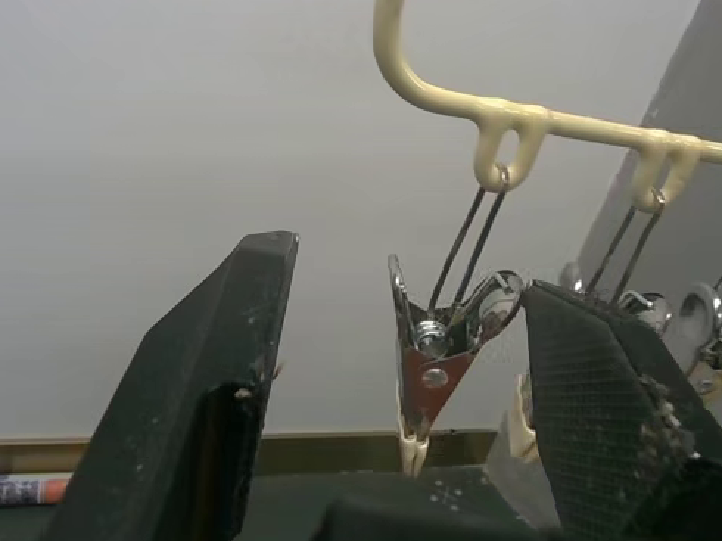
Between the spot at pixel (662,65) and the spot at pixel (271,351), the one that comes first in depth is the spot at pixel (271,351).
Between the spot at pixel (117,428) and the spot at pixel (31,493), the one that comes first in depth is the spot at pixel (117,428).
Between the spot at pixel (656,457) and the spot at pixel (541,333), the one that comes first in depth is the spot at pixel (656,457).
